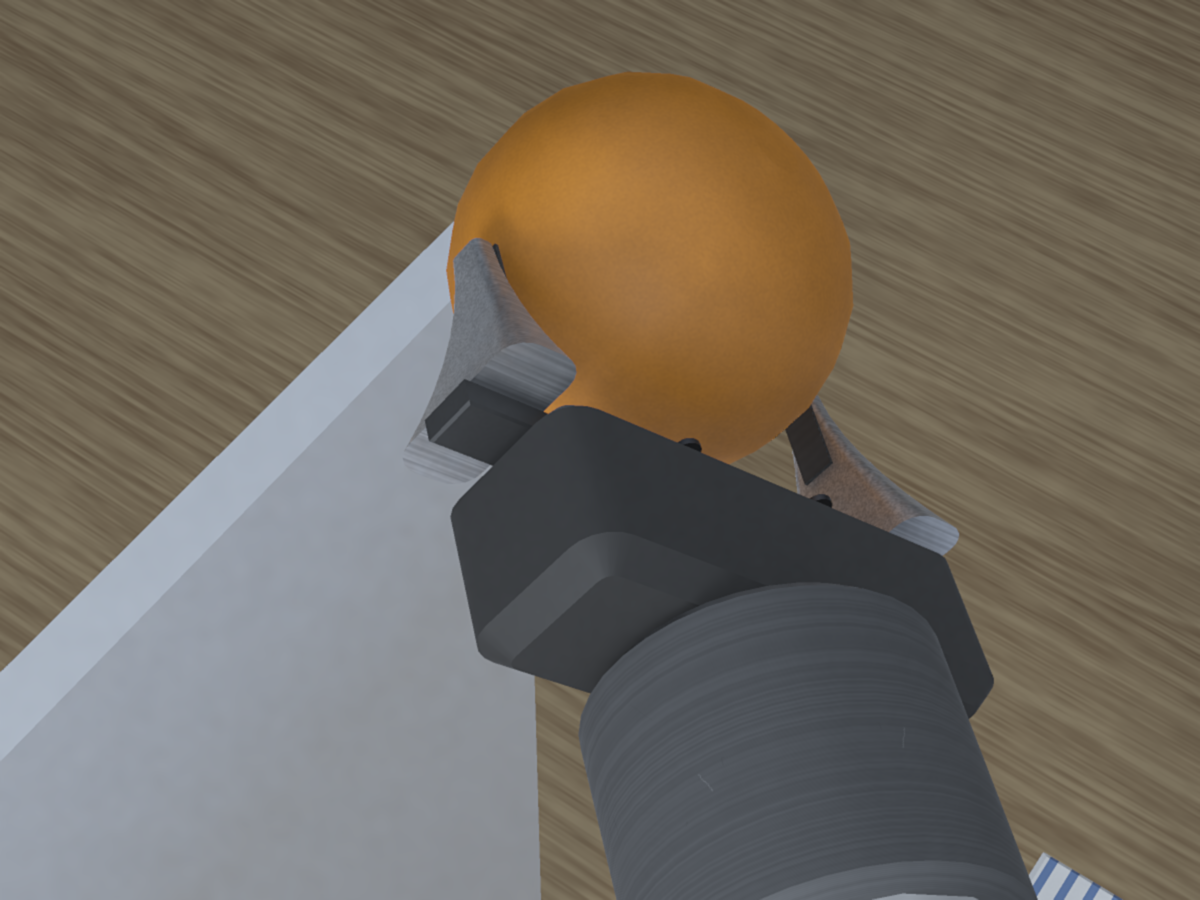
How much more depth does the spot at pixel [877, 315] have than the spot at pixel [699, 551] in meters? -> 1.353 m
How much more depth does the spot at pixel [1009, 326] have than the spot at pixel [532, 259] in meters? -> 1.298 m
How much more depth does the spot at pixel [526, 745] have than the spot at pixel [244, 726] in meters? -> 0.273 m
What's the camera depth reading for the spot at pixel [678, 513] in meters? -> 0.351 m
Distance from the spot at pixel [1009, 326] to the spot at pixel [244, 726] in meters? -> 1.103 m
